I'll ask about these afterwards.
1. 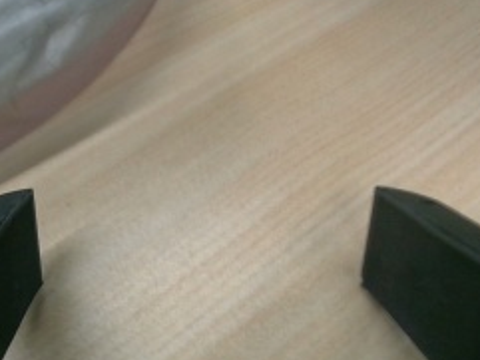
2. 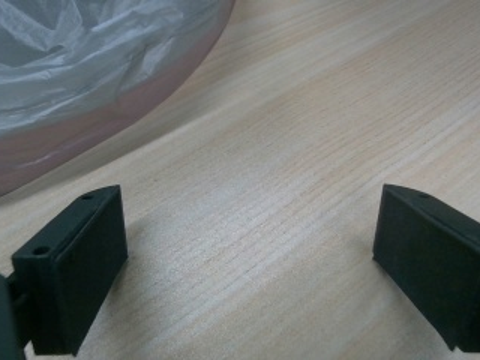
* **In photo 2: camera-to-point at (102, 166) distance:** 0.117 m.
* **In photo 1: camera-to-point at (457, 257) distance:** 0.073 m.
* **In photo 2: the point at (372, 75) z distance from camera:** 0.147 m.
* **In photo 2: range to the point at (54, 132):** 0.109 m.
